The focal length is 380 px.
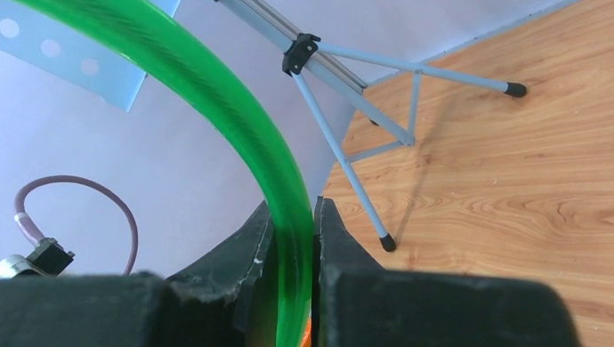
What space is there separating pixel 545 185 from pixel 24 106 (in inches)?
31.06

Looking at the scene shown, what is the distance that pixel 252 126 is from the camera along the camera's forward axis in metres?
0.088

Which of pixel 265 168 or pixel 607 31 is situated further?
pixel 607 31

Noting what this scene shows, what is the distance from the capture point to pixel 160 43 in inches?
2.91

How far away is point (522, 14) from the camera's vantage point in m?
0.635

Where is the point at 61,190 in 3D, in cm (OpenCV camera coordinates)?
(-42.2, 3.0, 65.6)

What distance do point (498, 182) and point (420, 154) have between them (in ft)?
0.571

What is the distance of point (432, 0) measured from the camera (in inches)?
26.71

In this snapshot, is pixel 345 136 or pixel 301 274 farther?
pixel 345 136

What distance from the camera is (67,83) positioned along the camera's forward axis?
66.9 centimetres

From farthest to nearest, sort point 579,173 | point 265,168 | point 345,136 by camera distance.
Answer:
point 345,136 > point 579,173 > point 265,168

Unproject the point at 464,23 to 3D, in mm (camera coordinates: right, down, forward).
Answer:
(292, -279, 696)

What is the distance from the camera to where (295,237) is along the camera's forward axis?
0.107m

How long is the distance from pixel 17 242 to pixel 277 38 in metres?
0.533

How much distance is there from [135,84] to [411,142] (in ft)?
1.395

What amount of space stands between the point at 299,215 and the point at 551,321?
0.076 meters

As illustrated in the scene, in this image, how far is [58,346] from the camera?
3.1 centimetres

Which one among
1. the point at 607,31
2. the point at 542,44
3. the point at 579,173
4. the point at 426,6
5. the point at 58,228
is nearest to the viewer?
the point at 579,173

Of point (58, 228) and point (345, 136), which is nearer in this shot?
point (58, 228)

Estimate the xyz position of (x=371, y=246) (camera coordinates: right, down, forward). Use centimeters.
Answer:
(10.7, 12.0, 63.9)

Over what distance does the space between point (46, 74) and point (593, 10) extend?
2.821 feet

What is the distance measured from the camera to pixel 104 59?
1.414 ft

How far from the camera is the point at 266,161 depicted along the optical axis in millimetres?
94
